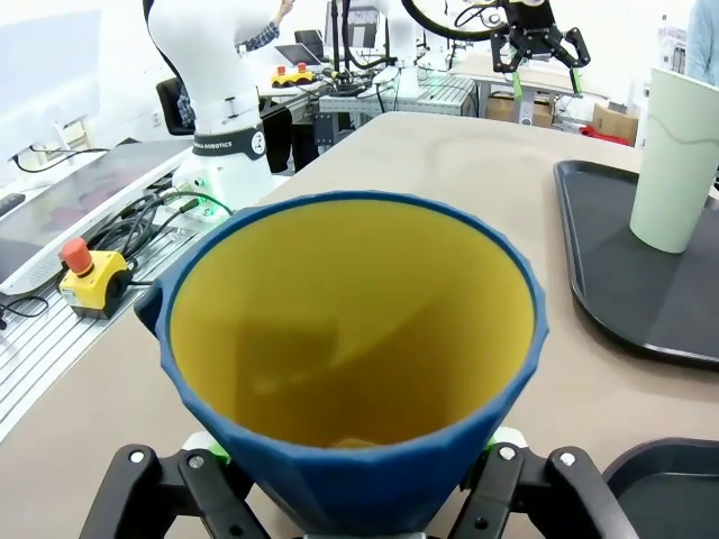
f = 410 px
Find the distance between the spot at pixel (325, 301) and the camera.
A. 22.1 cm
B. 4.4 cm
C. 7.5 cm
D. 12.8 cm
D
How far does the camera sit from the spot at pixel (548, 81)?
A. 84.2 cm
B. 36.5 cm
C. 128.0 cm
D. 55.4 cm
C
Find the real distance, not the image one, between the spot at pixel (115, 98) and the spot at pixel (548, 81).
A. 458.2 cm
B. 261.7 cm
B
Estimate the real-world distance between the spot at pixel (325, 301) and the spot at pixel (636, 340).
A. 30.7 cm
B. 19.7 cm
B
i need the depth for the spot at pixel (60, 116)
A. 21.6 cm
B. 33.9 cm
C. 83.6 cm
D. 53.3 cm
C
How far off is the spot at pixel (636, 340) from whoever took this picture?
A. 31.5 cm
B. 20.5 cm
B
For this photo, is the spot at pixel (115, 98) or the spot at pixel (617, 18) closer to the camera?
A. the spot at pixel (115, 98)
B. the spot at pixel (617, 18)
A
